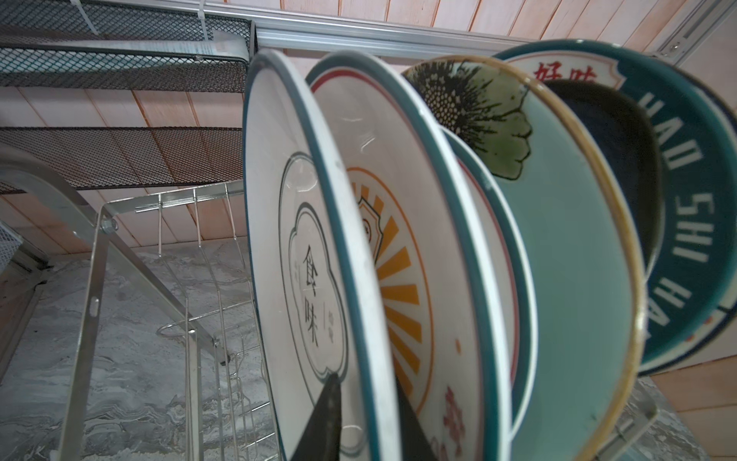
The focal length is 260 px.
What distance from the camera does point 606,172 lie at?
0.239ft

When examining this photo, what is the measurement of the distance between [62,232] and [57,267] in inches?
2.50

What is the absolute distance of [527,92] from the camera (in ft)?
0.287

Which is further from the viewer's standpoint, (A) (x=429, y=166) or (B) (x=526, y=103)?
(B) (x=526, y=103)

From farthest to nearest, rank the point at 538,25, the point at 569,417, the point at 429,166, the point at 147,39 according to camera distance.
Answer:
1. the point at 538,25
2. the point at 147,39
3. the point at 569,417
4. the point at 429,166

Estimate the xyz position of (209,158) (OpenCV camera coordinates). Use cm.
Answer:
(-26.5, -13.0, 45.0)

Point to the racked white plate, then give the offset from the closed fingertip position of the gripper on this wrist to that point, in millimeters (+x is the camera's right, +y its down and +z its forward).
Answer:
(279,239), offset (-50, -50, 69)

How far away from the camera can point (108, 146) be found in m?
0.395

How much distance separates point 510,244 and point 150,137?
515mm

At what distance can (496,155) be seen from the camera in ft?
0.357

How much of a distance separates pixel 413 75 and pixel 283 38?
275mm

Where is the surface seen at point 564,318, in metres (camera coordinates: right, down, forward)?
(0.066, 0.025, 0.084)

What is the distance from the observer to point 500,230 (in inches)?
3.53

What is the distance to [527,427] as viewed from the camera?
9.4cm

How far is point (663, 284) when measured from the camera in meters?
0.126

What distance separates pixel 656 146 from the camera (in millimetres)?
117

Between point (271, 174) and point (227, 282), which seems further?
point (227, 282)

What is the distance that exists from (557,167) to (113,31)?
415 millimetres
